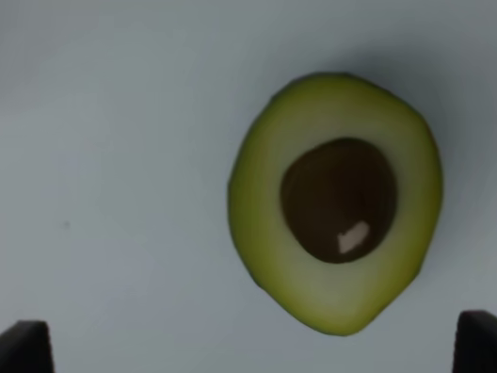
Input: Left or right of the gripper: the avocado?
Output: Pretty sure it's right.
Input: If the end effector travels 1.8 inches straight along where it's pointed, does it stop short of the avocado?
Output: Yes
